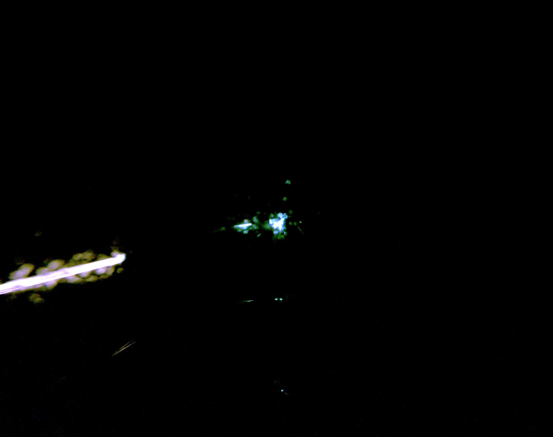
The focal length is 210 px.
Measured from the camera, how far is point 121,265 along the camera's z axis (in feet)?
14.2

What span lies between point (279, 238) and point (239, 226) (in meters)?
19.1

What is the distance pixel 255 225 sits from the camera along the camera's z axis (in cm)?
3401

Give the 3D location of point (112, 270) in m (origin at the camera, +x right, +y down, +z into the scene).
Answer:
(-3.45, 1.08, 4.25)

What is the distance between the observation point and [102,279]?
4253 millimetres

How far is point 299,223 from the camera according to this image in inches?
1700

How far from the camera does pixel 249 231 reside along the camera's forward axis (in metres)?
33.8

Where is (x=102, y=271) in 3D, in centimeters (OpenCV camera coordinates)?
(-363, 109, 422)

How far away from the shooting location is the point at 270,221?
61793 millimetres

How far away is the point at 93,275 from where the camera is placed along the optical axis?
4167 millimetres

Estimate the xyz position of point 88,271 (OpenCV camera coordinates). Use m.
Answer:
(-3.86, 1.08, 4.15)

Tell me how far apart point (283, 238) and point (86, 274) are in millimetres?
12460

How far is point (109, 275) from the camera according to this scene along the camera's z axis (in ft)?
13.8

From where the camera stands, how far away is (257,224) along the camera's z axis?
34056 mm
